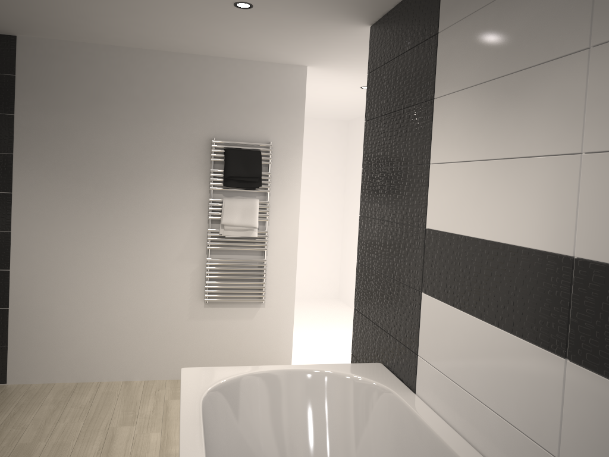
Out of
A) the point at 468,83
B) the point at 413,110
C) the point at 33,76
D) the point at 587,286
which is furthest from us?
the point at 33,76

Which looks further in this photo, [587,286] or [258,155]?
[258,155]

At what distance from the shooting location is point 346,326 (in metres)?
6.02

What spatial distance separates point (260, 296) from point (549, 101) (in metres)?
3.04

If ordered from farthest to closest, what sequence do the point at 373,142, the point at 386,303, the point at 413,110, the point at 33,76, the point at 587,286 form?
the point at 33,76
the point at 373,142
the point at 386,303
the point at 413,110
the point at 587,286

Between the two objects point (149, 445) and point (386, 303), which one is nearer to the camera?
point (386, 303)

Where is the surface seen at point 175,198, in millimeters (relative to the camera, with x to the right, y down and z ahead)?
(-992, -98, 4060)

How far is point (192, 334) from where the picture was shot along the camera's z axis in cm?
415

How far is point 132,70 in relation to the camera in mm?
3939

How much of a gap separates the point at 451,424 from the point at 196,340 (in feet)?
8.42

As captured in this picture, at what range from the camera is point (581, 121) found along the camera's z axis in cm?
142

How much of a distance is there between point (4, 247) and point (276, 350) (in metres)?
2.18

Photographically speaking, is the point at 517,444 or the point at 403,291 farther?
the point at 403,291

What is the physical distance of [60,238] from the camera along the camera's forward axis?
12.8 feet

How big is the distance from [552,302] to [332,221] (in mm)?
5983

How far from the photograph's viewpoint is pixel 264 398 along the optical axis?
8.06ft

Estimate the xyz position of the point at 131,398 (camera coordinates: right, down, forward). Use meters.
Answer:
(-1.22, 1.33, 3.73)

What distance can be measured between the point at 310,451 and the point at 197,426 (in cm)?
73

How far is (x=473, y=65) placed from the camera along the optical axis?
6.46 feet

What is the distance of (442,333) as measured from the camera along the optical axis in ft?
6.94

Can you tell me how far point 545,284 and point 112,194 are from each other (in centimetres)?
325

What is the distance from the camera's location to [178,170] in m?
4.05

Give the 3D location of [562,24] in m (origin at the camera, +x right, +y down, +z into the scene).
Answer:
(0.74, -0.53, 1.50)
